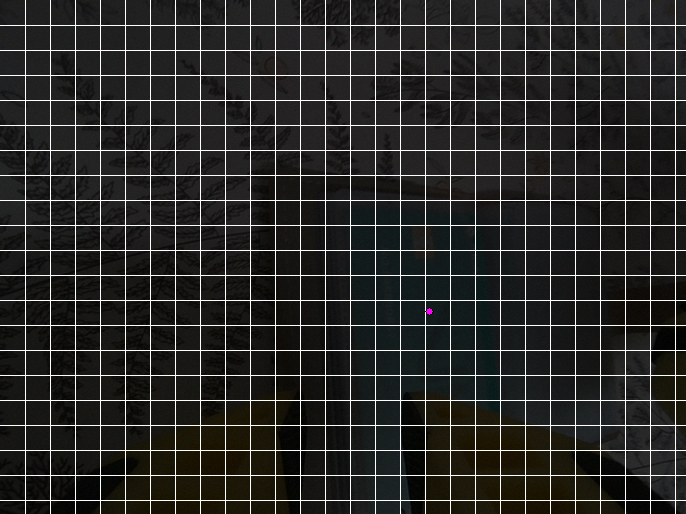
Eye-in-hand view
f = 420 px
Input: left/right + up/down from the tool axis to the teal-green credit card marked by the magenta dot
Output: Roughly 24 millimeters to the right and 0 millimeters up.
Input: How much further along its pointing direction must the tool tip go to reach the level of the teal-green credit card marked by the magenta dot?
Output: Roughly 41 millimeters.
